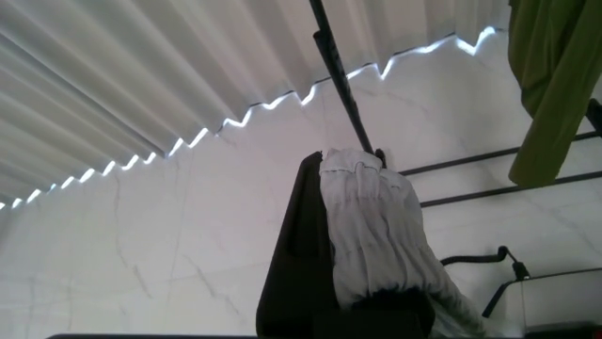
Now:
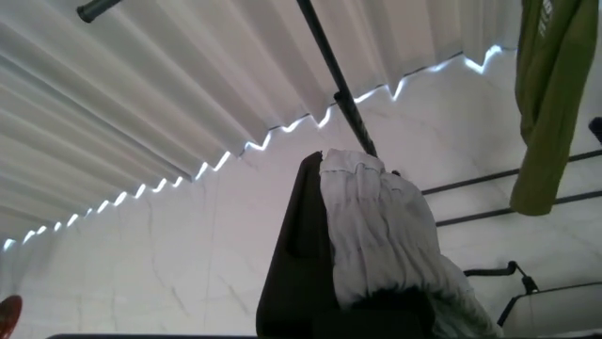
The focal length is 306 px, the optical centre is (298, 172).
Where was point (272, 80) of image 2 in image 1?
[254, 49]
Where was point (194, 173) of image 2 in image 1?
[168, 150]
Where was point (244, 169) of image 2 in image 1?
[221, 147]
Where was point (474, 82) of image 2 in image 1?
[466, 63]
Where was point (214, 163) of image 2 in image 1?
[190, 139]
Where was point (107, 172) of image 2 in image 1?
[73, 144]
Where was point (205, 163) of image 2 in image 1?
[180, 139]
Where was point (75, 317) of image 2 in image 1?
[27, 300]
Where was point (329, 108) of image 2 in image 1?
[314, 86]
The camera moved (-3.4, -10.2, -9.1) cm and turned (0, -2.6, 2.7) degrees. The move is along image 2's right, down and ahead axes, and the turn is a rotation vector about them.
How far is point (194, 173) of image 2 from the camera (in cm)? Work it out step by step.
Same point in image 1: (168, 150)
Lens distortion: small
Without the rotation = (168, 150) rotated by (0, 2.6, -2.7) degrees = (183, 156)
Parallax in y = 156 - 173 = -17 px
Pixels from centre = 156 - 172 = -16 px
Depth = (focal length · move down - pixels from centre · move ahead) / parallax = (306 · (-10.2) - (-16) · (-9.1)) / (-17) = (-3121.2 - 145.6) / (-17) = -3266.8 / (-17) = 192.2 cm
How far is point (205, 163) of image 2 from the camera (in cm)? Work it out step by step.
Same point in image 1: (180, 139)
Lens distortion: small
Without the rotation = (180, 139) rotated by (0, 2.6, -2.7) degrees = (194, 145)
Parallax in y = 145 - 163 = -18 px
Pixels from centre = 145 - 172 = -27 px
Depth = (focal length · move down - pixels from centre · move ahead) / parallax = (306 · (-10.2) - (-27) · (-9.1)) / (-18) = (-3121.2 - 245.7) / (-18) = -3366.9 / (-18) = 187.1 cm
